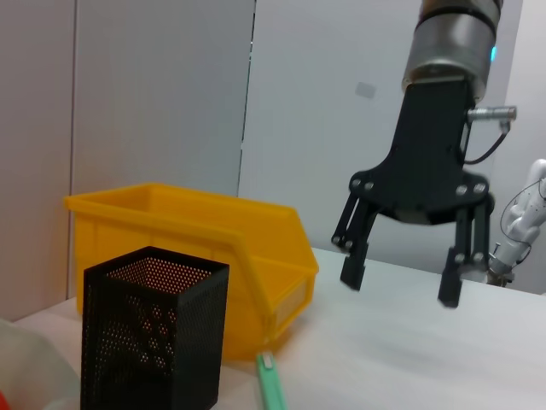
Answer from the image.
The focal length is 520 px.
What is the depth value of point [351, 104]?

~82.7 centimeters.

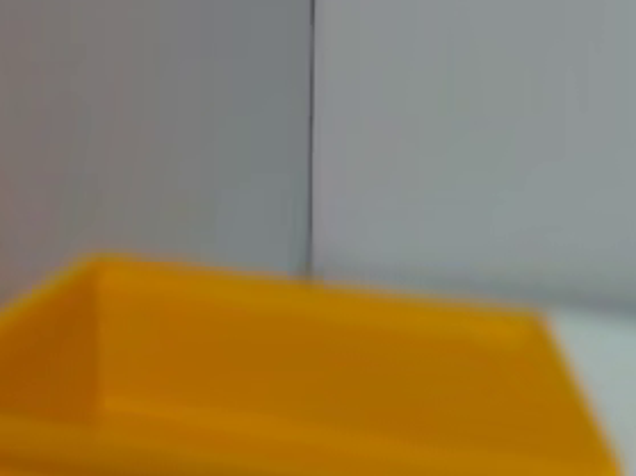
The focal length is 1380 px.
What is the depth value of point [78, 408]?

~54.3 centimeters.

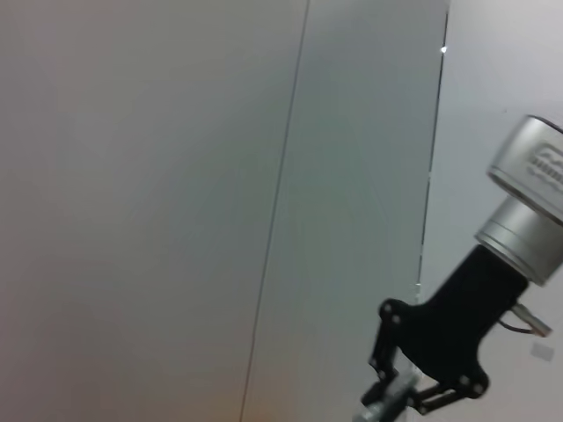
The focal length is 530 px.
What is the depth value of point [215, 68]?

~56.4 centimeters.

